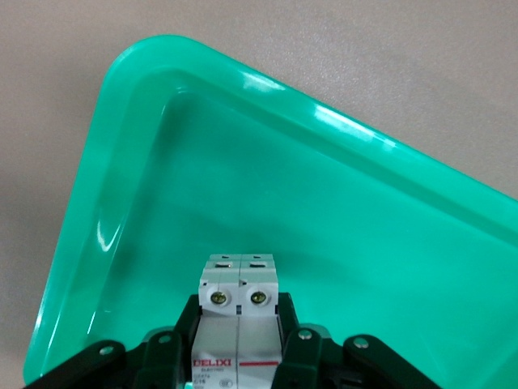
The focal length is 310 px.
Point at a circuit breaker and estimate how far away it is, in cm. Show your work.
Position in the image: (239, 325)
Edge pixels: (198, 321), (280, 321)
Apparent span = 280 - 198 = 82 px
Actual span ≈ 3.5 cm
Distance = focal length × actual span / apparent span = 310 × 3.5 / 82 = 13.2 cm
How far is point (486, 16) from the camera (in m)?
0.158
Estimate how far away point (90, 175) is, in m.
0.164
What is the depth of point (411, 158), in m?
0.153
